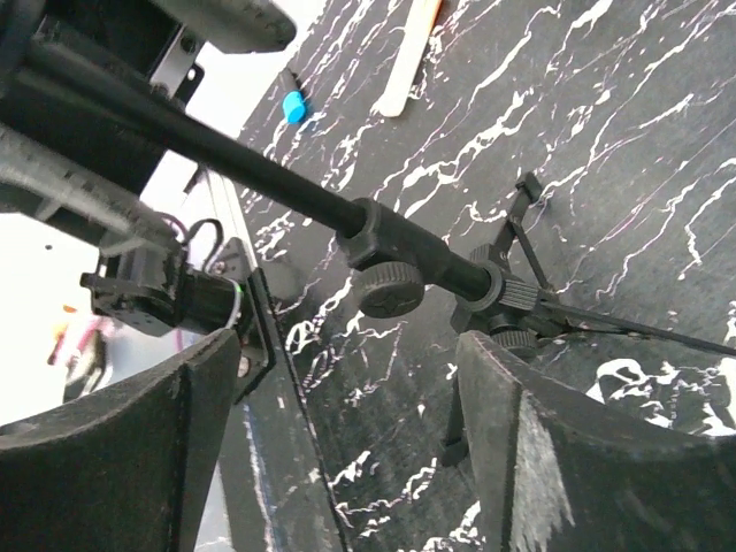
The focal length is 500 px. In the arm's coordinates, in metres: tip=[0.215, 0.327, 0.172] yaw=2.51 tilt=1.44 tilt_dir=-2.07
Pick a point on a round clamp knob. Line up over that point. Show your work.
Round clamp knob: pixel (389, 290)
Where the gripper would land: (580, 421)
Gap right in the picture: about 0.013 m (as if seen from straight overhead; perspective puts the point's pixel left of the landing spot)
Gap up in the picture: about 0.014 m
Picture right, in the arm's axes = (cos(yaw), sin(yaw)) = (cos(2.51), sin(2.51)) = (-0.807, 0.590)
Picture up, in the arm's axes = (-sin(yaw), cos(yaw)) = (-0.590, -0.807)
Move = gap right * picture right + gap up * picture up = 0.013 * (-0.807, 0.590) + 0.014 * (-0.590, -0.807) = (-0.019, -0.004) m
Target = tip + move = (0.215, 0.327) + (-0.019, -0.004) = (0.196, 0.323) m
Distance to move = sqrt((-0.019)^2 + (-0.004)^2) = 0.019 m
Lined up already (within 0.02 m)? 0.019 < 0.02, so yes
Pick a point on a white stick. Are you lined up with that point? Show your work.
White stick: pixel (419, 25)
Where the gripper would land: (580, 421)
Gap right in the picture: about -0.055 m
Gap up in the picture: about 0.348 m
Picture right, in the arm's axes = (cos(yaw), sin(yaw)) = (cos(2.51), sin(2.51)) = (-0.807, 0.590)
Picture up, in the arm's axes = (-sin(yaw), cos(yaw)) = (-0.590, -0.807)
Move = gap right * picture right + gap up * picture up = -0.055 * (-0.807, 0.590) + 0.348 * (-0.590, -0.807) = (-0.161, -0.313) m
Target = tip + move = (0.215, 0.327) + (-0.161, -0.313) = (0.054, 0.014) m
Distance to move = sqrt((-0.161)^2 + (-0.313)^2) = 0.352 m
Lined up (within 0.02 m)? 0.352 >= 0.02, so no
